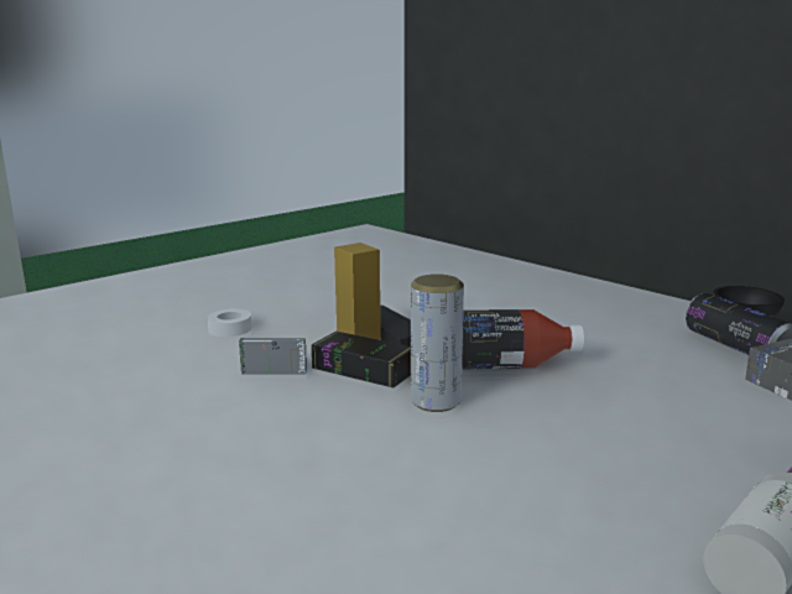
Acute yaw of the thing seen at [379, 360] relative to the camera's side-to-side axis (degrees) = 30
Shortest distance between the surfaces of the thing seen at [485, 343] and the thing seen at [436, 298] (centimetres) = 3.1
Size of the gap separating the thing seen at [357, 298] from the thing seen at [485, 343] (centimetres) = 6.8
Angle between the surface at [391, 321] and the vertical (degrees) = 90
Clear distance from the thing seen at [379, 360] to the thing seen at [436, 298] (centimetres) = 2.9
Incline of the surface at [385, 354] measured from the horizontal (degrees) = 2
